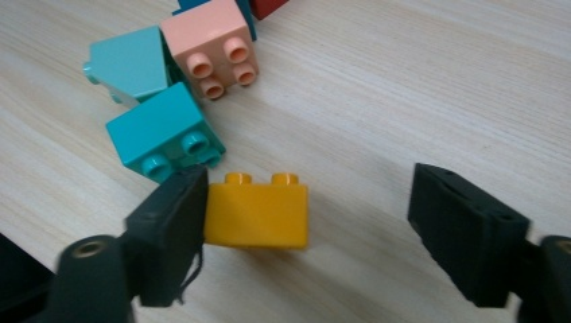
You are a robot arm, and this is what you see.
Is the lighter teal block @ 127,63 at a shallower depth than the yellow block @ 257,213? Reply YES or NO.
NO

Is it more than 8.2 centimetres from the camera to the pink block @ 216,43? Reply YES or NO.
YES

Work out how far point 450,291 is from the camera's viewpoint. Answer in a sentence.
From the lens, point 450,291 is about 11 centimetres away.

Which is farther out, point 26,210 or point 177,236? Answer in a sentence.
For point 26,210 versus point 177,236, the deeper object is point 26,210.

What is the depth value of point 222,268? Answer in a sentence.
Point 222,268 is at a depth of 12 centimetres.

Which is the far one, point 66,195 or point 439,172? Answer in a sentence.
Of the pair point 66,195 and point 439,172, the one farther out is point 66,195.

